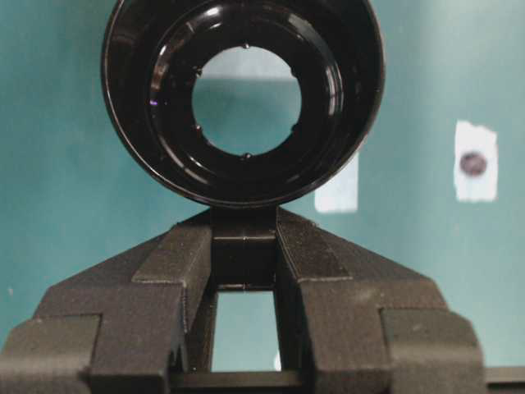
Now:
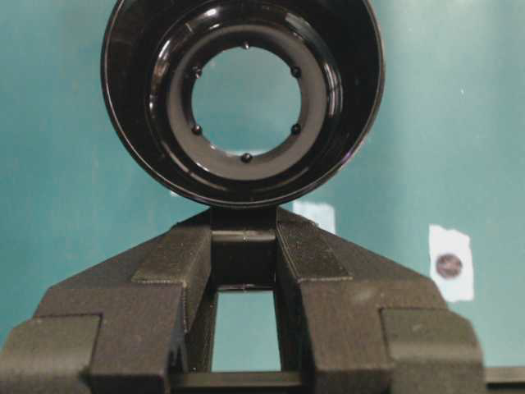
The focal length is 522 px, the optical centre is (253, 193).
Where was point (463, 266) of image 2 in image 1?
[488, 165]
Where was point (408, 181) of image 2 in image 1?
[437, 75]
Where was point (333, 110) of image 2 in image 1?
moved
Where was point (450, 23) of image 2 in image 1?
out of view
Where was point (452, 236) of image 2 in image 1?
[479, 133]
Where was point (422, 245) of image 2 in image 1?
[448, 140]
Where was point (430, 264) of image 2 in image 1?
[454, 162]
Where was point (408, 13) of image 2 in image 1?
out of view
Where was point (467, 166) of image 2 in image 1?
[499, 63]
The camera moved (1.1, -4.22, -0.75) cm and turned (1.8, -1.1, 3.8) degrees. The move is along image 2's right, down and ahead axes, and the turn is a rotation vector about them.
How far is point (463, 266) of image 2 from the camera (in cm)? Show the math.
In image 1: (488, 165)
Lens distortion: small
Without the rotation = (488, 165) rotated by (-1.8, 1.1, -3.8) degrees = (498, 165)
Parallax in y = 165 - 266 = -101 px
Pixels from centre = 165 - 193 = -28 px
Depth = (focal length × move down - pixels from centre × move ahead) / parallax = (522 × (-4.22) - (-28) × (-0.75)) / (-101) = (-2202.84 - 21) / (-101) = -2223.84 / (-101) = 22.0 cm
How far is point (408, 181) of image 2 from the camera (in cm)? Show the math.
In image 1: (437, 75)
Lens distortion: small
Without the rotation = (437, 75) rotated by (-1.8, 1.1, -3.8) degrees = (439, 79)
Parallax in y = 79 - 181 = -102 px
Pixels from centre = 79 - 193 = -114 px
Depth = (focal length × move down - pixels from centre × move ahead) / parallax = (522 × (-4.22) - (-114) × (-0.75)) / (-102) = (-2202.84 - 85.5) / (-102) = -2288.34 / (-102) = 22.4 cm
